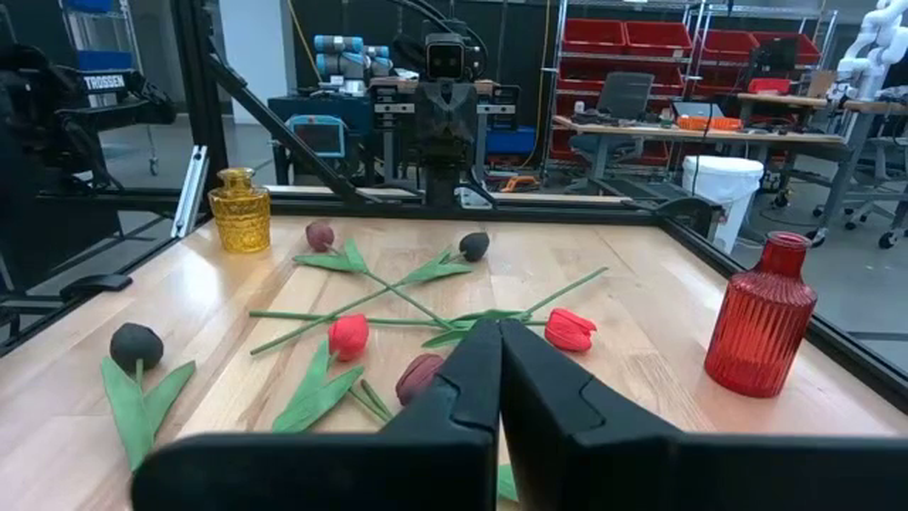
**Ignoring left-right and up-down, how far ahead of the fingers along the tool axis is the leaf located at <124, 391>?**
The leaf located at <124, 391>: 16.0 centimetres.

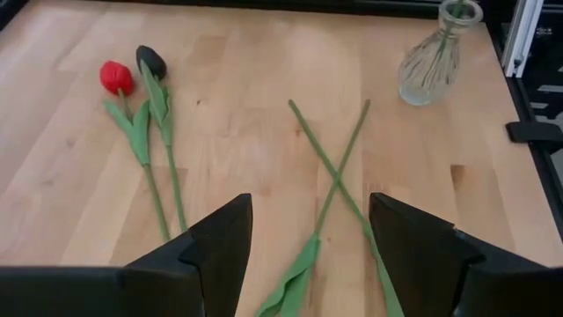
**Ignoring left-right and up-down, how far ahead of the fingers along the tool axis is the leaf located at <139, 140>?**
The leaf located at <139, 140>: 21.0 centimetres.

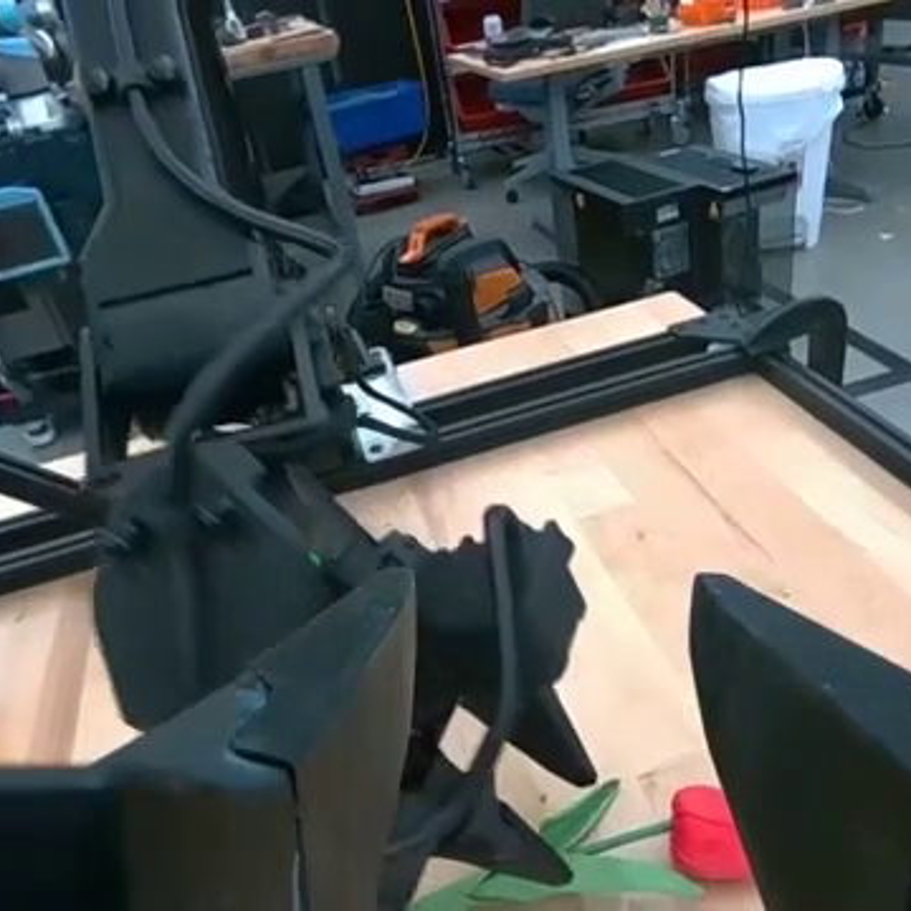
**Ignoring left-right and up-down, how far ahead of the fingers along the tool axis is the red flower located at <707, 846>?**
The red flower located at <707, 846>: 16.3 centimetres.

